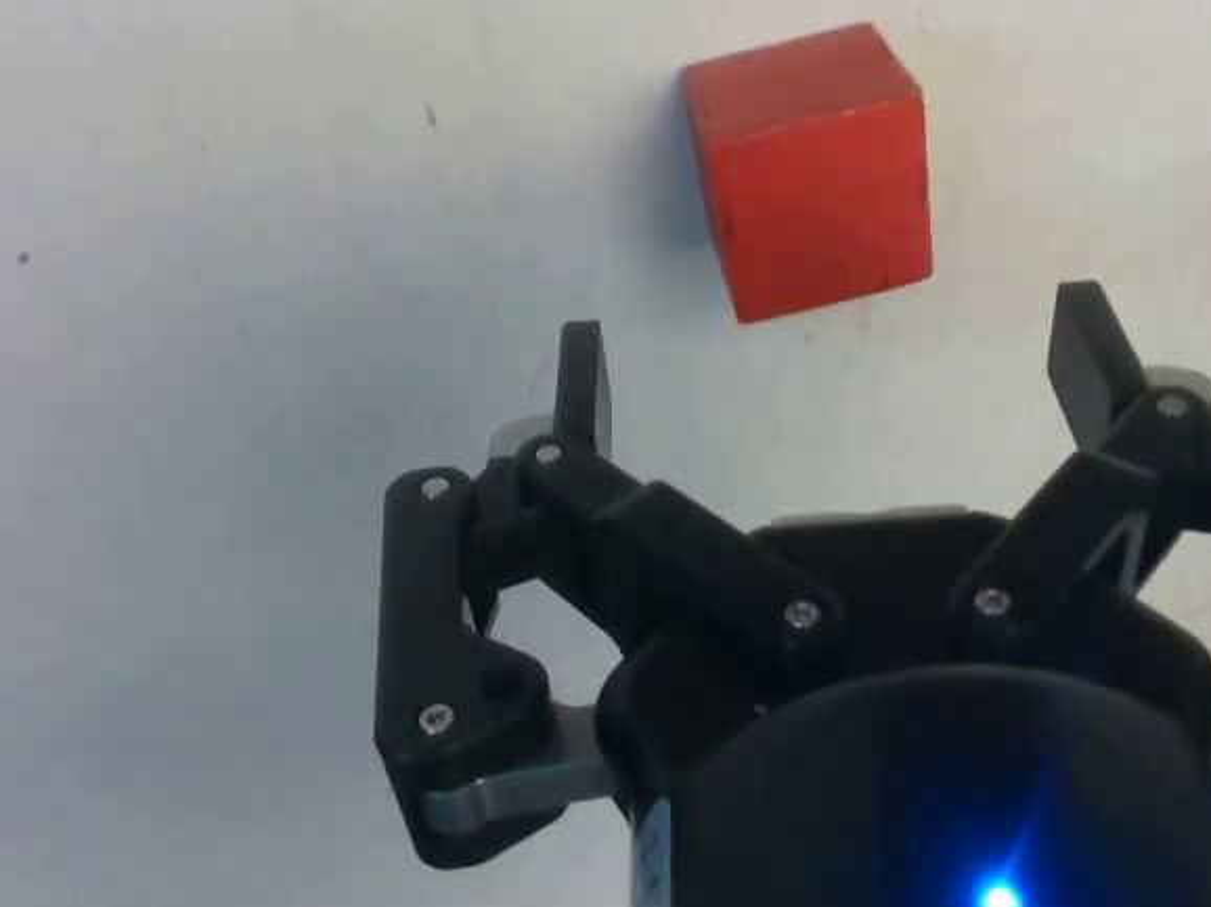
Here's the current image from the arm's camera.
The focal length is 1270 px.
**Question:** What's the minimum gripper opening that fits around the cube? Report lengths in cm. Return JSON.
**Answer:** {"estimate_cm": 5.1}

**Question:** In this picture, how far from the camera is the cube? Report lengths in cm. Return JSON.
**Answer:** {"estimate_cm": 28.7}

